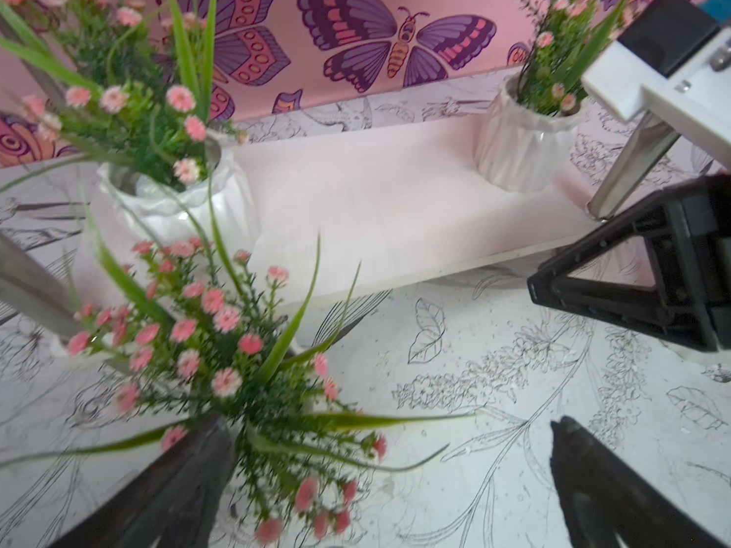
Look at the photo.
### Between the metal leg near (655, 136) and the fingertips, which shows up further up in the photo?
the metal leg near (655, 136)

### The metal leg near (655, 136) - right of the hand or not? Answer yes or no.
yes

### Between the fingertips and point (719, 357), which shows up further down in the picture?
the fingertips

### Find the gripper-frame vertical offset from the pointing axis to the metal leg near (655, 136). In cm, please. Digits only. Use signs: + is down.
-4.0

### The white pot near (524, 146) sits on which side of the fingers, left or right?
right

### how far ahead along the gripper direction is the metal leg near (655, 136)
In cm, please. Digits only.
22.0

